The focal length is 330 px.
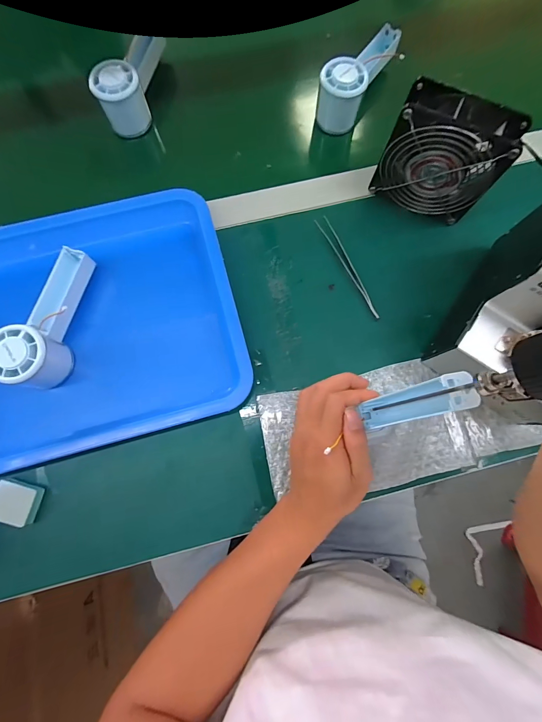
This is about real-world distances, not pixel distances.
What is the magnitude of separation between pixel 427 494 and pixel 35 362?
1.122 meters

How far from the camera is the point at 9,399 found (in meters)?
0.393

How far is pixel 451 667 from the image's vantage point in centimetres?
26.0

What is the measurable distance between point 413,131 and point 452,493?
102.5 cm

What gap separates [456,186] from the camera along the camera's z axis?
368 millimetres

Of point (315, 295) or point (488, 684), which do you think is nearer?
point (488, 684)

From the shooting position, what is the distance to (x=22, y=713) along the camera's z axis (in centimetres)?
58.4

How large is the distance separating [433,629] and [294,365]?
0.278m

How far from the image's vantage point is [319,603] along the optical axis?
34.2cm

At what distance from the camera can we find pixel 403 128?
1.090 ft

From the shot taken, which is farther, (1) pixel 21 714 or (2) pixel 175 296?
(1) pixel 21 714

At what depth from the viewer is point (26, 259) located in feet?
1.313

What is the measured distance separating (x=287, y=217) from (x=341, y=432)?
272 millimetres

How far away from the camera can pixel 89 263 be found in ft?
1.208

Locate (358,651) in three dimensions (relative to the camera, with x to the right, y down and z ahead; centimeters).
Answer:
(7.5, 25.0, 28.7)

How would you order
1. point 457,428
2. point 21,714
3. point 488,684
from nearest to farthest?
point 488,684 < point 457,428 < point 21,714

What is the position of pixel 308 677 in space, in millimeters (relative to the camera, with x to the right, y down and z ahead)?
(30, 251, 264)

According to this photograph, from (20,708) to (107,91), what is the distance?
0.976m

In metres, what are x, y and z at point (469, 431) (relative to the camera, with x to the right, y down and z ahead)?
(0.219, 0.078, 0.367)

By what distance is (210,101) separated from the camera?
141.8 centimetres

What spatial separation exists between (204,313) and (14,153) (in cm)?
94.0

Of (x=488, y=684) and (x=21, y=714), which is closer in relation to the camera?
(x=488, y=684)

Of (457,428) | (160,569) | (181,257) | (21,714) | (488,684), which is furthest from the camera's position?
(21,714)
